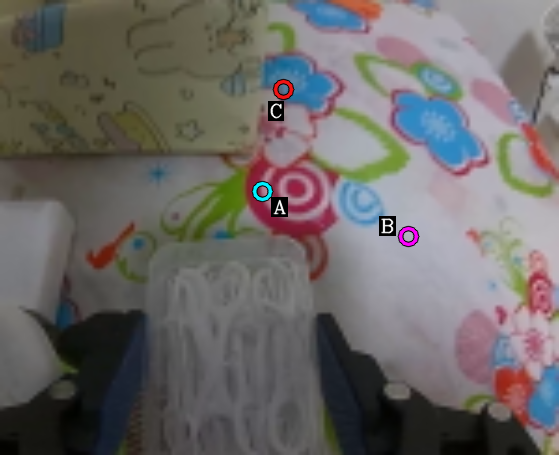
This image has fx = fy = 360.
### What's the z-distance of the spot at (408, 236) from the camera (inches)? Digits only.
7.3

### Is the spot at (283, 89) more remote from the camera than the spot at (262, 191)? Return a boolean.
true

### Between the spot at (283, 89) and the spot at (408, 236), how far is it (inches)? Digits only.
5.1

